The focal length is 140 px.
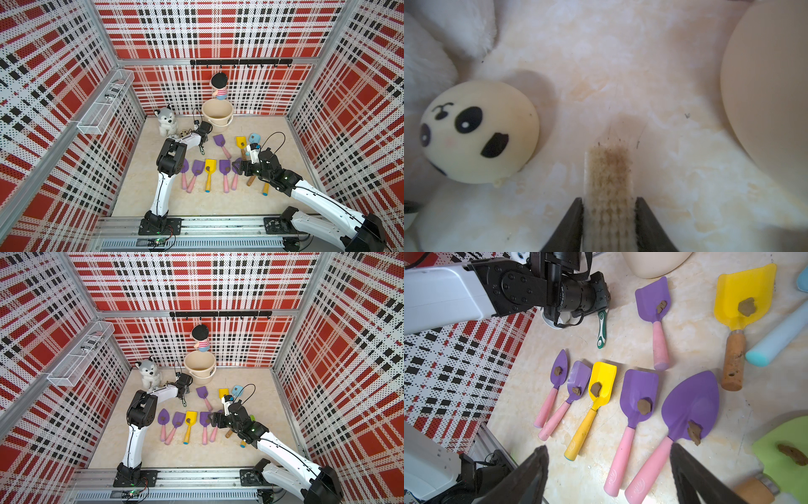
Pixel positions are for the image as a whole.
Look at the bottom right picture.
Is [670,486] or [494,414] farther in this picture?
[494,414]

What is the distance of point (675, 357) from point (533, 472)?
26.5 centimetres

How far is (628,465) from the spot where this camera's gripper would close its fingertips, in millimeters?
185

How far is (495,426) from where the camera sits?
0.542m

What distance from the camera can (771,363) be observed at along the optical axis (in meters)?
0.193

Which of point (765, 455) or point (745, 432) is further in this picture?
point (745, 432)

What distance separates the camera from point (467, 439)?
1.874 ft

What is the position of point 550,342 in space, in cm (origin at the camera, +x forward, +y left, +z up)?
(51.8, 20.9, 11.3)

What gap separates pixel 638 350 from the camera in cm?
31.2

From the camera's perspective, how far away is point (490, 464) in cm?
42.7

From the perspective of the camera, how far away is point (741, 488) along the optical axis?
162mm

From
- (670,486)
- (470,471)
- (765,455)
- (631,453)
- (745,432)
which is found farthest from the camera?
(470,471)

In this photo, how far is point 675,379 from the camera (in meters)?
0.253

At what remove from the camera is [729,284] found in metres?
0.237

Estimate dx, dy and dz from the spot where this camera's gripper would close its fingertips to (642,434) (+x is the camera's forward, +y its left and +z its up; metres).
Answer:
(0.158, -0.062, -0.047)

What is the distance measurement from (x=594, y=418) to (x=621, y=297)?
0.309 metres

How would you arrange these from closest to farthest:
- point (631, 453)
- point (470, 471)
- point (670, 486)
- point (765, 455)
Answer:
point (765, 455) → point (670, 486) → point (631, 453) → point (470, 471)

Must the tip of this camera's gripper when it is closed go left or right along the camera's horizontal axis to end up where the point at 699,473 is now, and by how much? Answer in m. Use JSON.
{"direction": "right", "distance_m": 0.045}

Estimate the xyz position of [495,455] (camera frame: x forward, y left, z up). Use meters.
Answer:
(0.458, 0.363, -0.242)

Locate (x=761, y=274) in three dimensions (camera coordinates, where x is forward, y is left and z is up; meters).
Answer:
(0.214, -0.235, 0.144)

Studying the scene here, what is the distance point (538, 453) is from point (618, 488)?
0.191 meters

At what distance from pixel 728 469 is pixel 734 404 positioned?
3.21 inches

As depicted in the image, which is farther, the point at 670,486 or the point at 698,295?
the point at 698,295

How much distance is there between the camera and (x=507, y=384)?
0.597 metres

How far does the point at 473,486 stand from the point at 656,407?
0.435m

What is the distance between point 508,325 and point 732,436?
0.802 meters

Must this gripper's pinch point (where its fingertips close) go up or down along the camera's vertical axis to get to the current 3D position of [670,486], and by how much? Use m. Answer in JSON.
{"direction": "down", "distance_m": 0.103}
